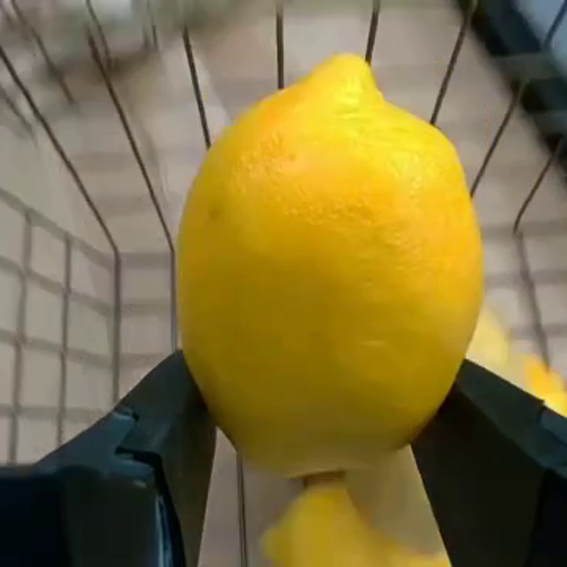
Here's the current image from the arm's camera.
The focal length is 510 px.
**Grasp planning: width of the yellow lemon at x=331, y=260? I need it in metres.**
0.049 m

